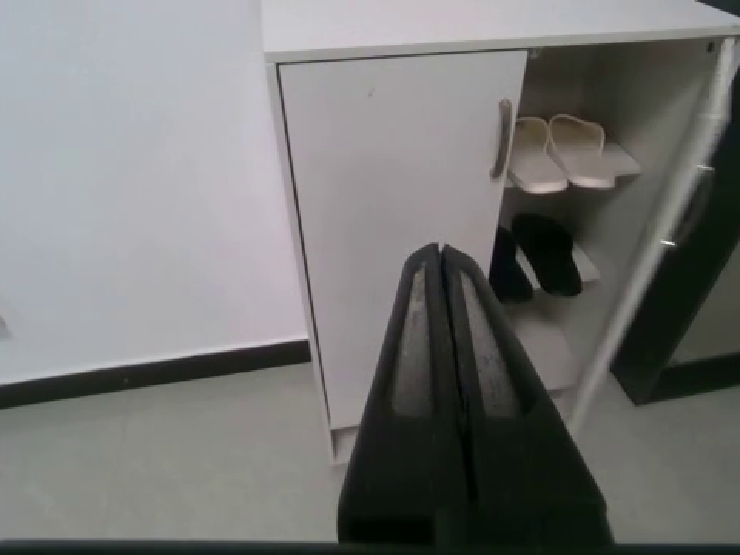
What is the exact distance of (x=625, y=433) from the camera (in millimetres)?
1043

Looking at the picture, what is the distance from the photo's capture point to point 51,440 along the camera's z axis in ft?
3.48

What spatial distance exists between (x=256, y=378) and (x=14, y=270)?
49.5 centimetres

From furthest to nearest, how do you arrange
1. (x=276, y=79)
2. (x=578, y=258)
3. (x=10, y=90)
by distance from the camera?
(x=578, y=258)
(x=10, y=90)
(x=276, y=79)

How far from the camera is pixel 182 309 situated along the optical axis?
1.02 m

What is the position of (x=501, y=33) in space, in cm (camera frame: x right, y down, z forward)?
(12.8, -23.6, 48.2)

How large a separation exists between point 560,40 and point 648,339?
2.356 feet

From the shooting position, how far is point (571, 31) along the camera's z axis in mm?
489

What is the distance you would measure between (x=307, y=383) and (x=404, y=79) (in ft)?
2.60

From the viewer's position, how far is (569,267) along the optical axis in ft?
2.82

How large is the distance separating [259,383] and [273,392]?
43 millimetres

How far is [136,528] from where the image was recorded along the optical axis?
923 mm

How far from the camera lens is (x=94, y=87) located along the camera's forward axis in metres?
0.72

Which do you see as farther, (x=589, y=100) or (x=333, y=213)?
(x=589, y=100)

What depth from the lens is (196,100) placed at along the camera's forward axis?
75.4 cm

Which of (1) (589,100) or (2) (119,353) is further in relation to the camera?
(2) (119,353)

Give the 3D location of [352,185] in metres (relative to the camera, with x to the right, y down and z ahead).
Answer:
(-0.019, -0.098, 0.546)
